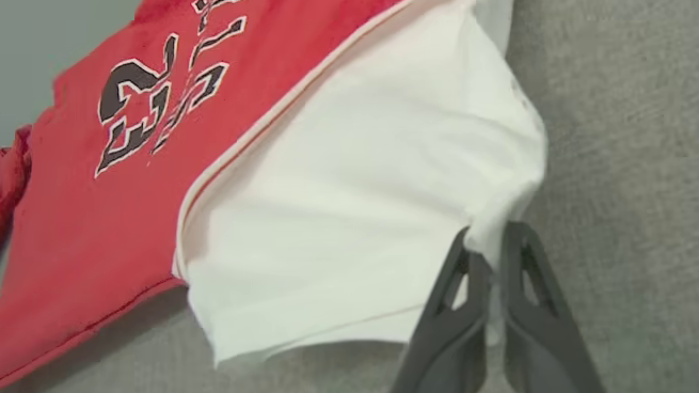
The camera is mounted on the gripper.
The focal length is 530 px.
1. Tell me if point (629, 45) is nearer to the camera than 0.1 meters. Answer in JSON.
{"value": false}
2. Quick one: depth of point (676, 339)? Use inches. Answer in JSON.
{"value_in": 4.2}
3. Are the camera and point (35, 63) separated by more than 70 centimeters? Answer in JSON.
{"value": true}
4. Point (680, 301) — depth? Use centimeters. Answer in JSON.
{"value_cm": 10.8}
